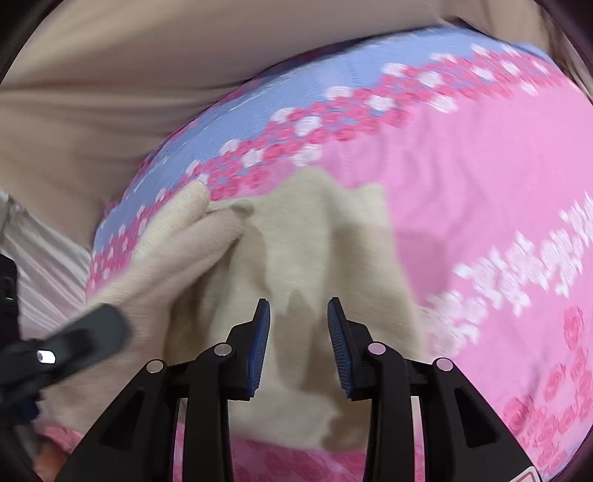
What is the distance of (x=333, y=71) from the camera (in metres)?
0.28

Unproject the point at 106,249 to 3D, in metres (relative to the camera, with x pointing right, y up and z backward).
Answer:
(-0.539, -0.004, -0.479)

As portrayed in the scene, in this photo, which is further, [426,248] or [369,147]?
[369,147]

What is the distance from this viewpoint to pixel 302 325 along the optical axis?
0.17 m

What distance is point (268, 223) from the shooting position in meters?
0.21

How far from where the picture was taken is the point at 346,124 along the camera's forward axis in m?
0.24

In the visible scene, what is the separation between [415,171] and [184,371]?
0.743 ft

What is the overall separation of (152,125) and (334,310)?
0.66 metres

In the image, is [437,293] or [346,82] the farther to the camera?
[346,82]

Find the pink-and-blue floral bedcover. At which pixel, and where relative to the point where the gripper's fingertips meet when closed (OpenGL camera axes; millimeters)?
(481, 178), offset (168, 100, -22)

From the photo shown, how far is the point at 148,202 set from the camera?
43.4cm

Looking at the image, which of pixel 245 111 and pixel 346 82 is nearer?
pixel 346 82

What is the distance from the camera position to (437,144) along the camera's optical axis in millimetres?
183

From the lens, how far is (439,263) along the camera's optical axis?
0.493 ft

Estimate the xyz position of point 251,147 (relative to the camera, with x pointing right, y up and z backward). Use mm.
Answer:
(-67, 150, -313)

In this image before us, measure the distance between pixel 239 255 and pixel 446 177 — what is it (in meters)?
0.21

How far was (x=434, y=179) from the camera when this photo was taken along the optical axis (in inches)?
6.83

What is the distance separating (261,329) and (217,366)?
0.03 metres
